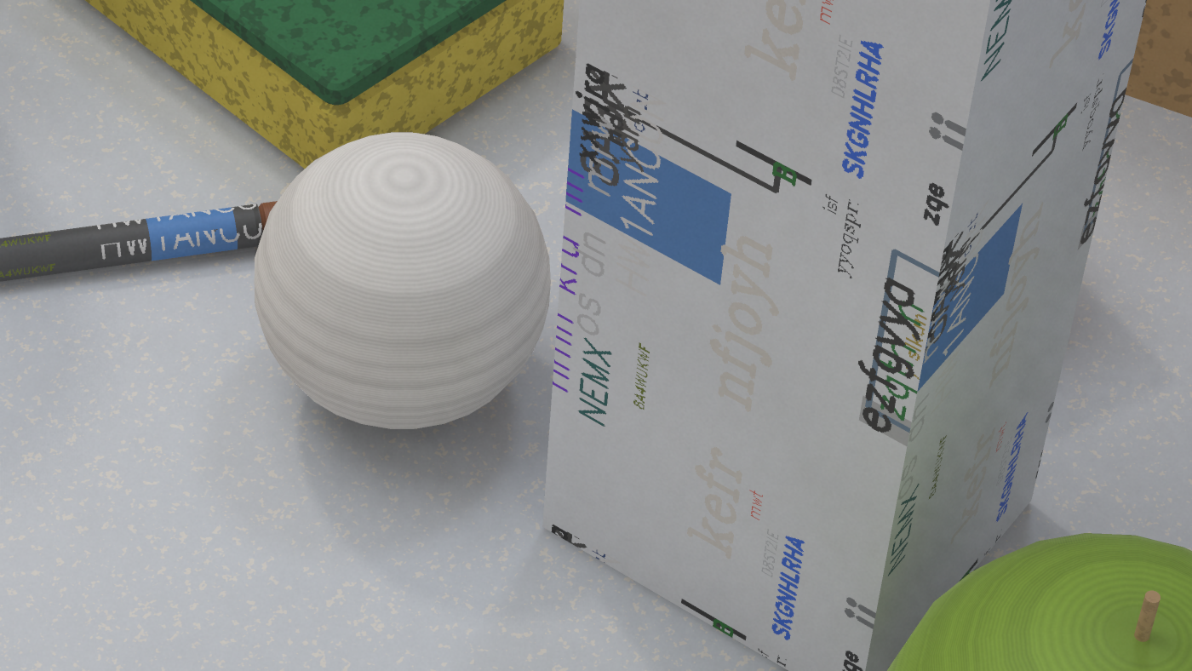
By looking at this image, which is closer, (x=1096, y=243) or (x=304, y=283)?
(x=304, y=283)

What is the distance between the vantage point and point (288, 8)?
0.721m

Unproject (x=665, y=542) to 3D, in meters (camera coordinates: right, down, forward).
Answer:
(0.013, 0.038, 0.651)

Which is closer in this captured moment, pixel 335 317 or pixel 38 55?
pixel 335 317

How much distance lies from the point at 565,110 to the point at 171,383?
0.368ft

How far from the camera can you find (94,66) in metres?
0.751

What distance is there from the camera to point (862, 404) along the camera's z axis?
592mm

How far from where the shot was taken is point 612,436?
0.640 meters

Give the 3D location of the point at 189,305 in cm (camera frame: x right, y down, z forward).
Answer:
(-8.1, -0.6, 70.6)

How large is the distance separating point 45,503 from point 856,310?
0.581 feet

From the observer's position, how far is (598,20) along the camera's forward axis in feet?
1.878

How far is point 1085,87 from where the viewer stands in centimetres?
58.1

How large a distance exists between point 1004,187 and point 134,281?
0.213m

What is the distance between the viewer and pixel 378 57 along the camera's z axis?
713 millimetres

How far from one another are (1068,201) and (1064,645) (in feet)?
0.267

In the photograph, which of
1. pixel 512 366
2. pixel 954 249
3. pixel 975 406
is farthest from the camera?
pixel 512 366

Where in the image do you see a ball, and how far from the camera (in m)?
(402, 281), 0.647 m

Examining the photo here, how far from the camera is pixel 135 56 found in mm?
754
